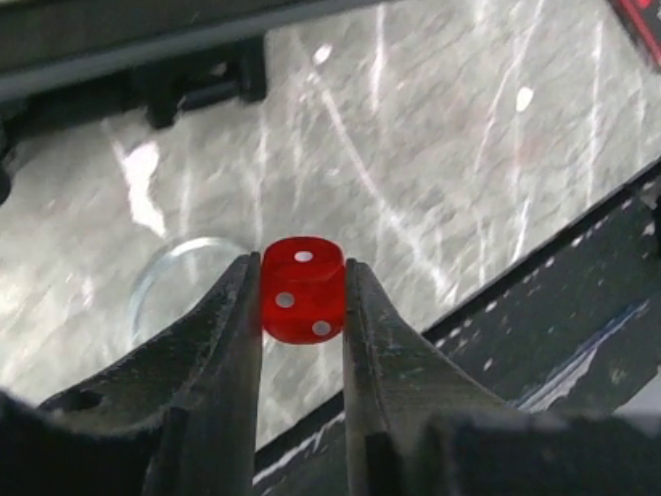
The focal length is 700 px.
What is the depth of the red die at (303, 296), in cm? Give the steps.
Physical span ≈ 2.3 cm
Opposite edges: (303, 237), (303, 343)
Span in the image = 343 - 237 = 106 px
Distance from the camera = focal length * physical span / span in the image = 700 * 2.3 / 106 = 15.2 cm
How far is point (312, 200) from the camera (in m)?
0.276
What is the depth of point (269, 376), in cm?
28.2
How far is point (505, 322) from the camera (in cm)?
34.0
